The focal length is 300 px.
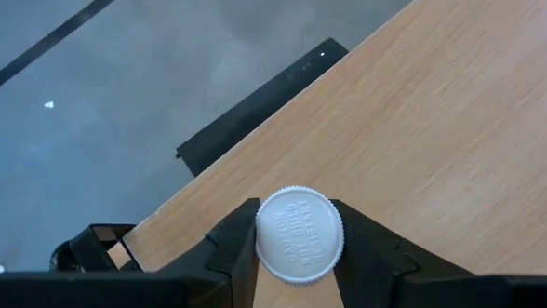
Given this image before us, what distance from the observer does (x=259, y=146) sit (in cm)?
14.7

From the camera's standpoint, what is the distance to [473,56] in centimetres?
14.5

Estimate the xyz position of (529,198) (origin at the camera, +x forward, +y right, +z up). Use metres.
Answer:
(0.131, 0.112, -0.019)

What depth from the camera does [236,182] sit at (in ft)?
0.48

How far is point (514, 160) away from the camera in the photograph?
13.4cm

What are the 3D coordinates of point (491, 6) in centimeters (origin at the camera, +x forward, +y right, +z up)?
(14.8, 10.7, 7.2)

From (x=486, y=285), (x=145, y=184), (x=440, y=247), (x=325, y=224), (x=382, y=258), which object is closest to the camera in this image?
(x=486, y=285)

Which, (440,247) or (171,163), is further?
(171,163)

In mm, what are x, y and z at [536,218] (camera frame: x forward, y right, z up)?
(129, 113, -28)

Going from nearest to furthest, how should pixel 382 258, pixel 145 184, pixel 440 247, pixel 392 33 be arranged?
pixel 382 258 → pixel 440 247 → pixel 392 33 → pixel 145 184

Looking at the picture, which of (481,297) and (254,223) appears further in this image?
(254,223)

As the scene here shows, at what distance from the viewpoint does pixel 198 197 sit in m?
0.15

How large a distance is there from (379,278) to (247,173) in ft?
0.29

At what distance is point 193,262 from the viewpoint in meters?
0.06

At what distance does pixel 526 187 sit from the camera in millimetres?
132

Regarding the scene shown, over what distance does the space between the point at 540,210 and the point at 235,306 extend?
0.14 meters

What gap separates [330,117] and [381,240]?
0.08 m

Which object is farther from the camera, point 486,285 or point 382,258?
point 382,258

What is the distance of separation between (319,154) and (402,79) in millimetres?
54

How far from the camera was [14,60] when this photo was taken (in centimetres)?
122.5

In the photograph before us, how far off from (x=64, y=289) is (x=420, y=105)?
0.15m

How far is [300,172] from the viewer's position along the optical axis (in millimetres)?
142

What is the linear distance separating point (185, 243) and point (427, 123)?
0.13m
